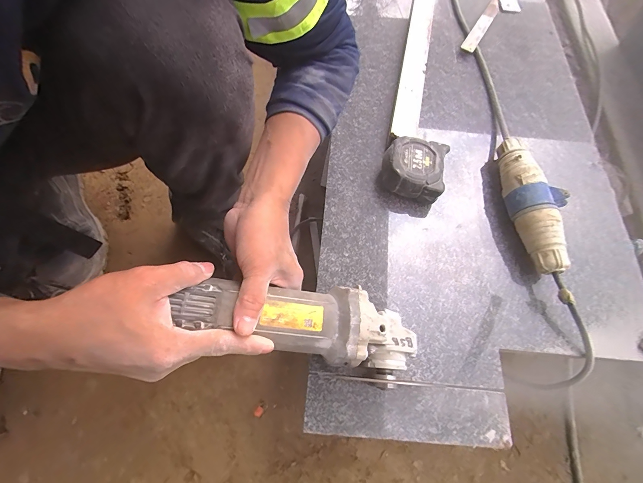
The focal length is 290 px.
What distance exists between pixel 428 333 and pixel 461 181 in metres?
0.22

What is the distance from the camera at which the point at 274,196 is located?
274 mm

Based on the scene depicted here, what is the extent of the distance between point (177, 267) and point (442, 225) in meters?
0.32

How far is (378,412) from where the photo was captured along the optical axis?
30.4 cm

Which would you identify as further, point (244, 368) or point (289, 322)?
point (244, 368)

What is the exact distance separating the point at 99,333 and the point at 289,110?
257mm

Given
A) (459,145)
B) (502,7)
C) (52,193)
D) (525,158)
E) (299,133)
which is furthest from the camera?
(502,7)

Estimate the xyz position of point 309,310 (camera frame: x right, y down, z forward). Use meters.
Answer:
(-0.011, 0.063, 0.267)

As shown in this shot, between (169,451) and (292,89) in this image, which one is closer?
(292,89)

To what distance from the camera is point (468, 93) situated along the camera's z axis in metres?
0.52

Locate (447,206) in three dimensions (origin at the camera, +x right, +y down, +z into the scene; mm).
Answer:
(176, -48, 408)

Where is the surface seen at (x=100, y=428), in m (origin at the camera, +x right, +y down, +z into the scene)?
(-0.365, 0.309, 0.485)

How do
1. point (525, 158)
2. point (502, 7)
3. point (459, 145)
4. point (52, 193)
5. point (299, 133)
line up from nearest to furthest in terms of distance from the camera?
point (299, 133) < point (525, 158) < point (459, 145) < point (52, 193) < point (502, 7)

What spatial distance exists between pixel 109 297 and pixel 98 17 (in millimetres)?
170

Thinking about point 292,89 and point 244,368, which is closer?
point 292,89

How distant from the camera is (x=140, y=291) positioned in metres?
0.22

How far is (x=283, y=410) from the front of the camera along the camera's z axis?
1.682 ft

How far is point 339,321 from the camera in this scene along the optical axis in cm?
26.8

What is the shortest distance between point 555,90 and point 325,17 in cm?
51.0

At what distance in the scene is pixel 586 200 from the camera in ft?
1.45

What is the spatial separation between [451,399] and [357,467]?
0.28 meters

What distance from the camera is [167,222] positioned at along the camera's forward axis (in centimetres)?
64.1

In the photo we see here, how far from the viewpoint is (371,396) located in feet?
1.01
